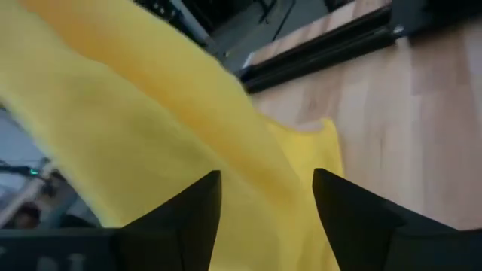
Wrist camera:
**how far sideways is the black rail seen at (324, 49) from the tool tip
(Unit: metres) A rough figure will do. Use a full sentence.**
The left/right gap between the gripper fingers and the black rail seen at (324, 49) measures 0.12 metres right.

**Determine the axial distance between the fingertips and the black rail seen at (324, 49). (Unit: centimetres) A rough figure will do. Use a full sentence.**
To be level with the black rail seen at (324, 49), the gripper must still advance 31 centimetres.

